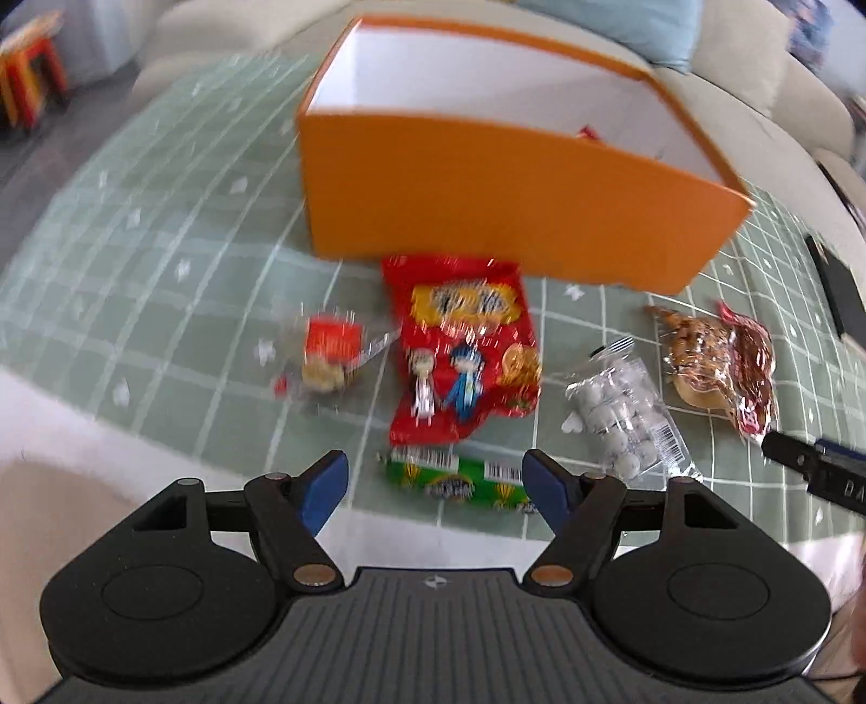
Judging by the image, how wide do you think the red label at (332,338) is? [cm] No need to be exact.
Just about 3cm.

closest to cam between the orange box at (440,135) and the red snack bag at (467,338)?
The orange box is in front.

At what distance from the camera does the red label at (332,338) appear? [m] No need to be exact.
Depth: 0.19m.

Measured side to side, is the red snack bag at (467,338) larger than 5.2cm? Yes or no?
yes

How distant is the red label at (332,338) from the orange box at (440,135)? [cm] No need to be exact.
Around 11cm.

